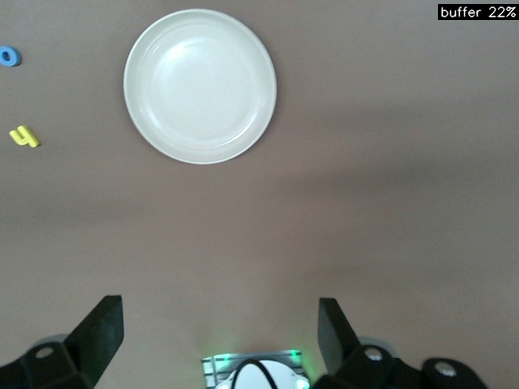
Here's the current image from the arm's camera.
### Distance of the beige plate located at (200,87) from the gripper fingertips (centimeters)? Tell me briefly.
My estimate: 35.2cm.

